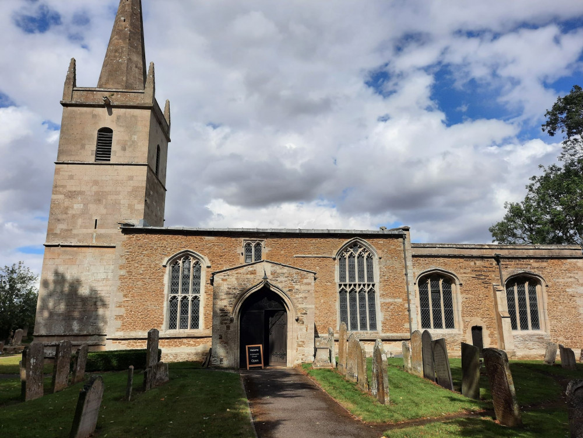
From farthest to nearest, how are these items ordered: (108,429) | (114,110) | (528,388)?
(114,110), (528,388), (108,429)

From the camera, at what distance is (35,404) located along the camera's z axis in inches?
381

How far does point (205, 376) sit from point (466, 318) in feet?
42.4

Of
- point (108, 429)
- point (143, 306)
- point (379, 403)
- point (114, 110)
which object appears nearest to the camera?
point (108, 429)

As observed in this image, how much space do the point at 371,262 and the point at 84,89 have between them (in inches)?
736

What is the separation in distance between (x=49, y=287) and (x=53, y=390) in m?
8.33

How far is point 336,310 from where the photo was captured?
18062 mm

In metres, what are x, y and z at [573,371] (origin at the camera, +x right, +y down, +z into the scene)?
(11.19, 6.05, 15.20)

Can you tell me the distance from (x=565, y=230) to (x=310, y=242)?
23.1m

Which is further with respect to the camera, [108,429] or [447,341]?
[447,341]

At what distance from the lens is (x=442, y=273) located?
19109mm

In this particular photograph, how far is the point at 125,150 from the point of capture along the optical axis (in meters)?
21.4

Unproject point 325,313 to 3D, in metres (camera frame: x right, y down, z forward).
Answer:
(1.60, 4.42, 17.98)

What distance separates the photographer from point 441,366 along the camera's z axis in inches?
466

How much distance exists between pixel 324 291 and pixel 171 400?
32.0 feet

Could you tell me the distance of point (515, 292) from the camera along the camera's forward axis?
1955cm

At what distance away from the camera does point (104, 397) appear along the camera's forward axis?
10141 mm

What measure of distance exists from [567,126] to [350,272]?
23.5 meters

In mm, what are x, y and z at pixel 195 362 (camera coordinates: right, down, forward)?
(-4148, 6178, 16453)

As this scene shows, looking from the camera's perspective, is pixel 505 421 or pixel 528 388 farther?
pixel 528 388

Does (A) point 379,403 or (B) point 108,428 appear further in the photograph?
(A) point 379,403

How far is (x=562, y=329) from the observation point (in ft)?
62.5

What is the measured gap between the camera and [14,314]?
31734 mm
